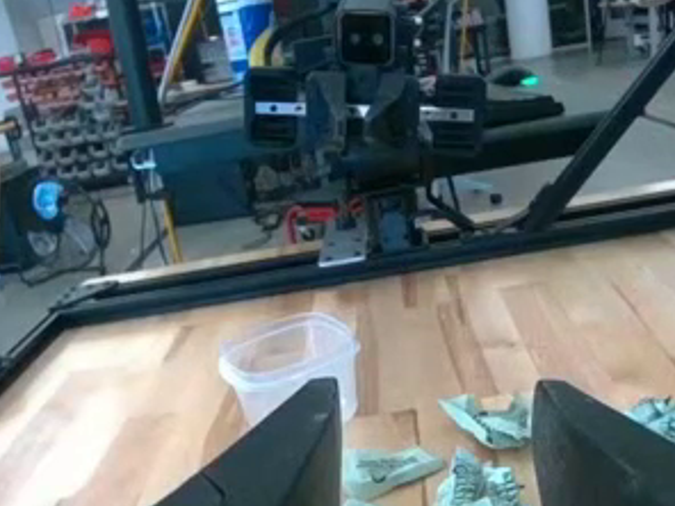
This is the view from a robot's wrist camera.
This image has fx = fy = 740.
**please estimate depth for point (26, 224)
[A] 12.4 ft
[B] 34.1 ft
[C] 24.3 ft
[D] 17.3 ft**
A

**So how far away from us is point (329, 402) in this picture?
[A] 0.3 ft
[B] 0.2 ft
[C] 0.5 ft
[D] 0.1 ft**
A

**Give the depth of point (19, 199) relative to the camera.
[A] 24.8 ft
[B] 6.1 ft
[C] 12.3 ft**
C

**distance from point (58, 101) to point (329, 402)?
[A] 26.4 ft
[B] 13.7 ft**
B

